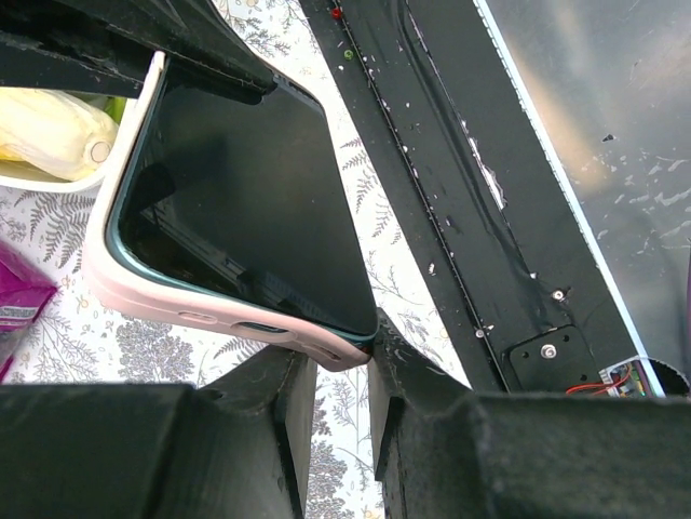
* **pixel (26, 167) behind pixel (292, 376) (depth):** 335 millimeters
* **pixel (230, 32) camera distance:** 163 millimeters
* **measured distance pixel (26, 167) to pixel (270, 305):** 456 millimeters
